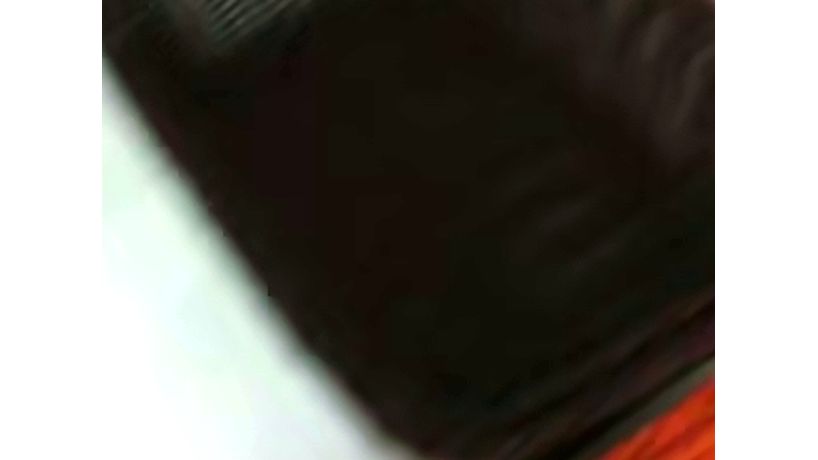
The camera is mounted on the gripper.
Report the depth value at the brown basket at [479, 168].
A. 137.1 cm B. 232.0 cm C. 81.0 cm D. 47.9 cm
D

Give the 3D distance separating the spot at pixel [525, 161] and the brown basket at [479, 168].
2.0 cm

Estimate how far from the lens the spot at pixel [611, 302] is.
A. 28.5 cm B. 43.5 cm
B

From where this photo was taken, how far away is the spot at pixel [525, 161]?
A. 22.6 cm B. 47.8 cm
B

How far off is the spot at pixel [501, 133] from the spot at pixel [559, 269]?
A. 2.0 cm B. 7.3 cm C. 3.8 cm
B

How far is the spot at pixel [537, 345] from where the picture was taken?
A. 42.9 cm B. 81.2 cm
A

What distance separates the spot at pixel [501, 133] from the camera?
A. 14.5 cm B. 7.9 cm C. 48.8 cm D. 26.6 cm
C

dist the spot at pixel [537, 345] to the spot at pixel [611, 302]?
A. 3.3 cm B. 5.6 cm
A

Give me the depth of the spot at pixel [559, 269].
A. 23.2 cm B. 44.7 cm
B

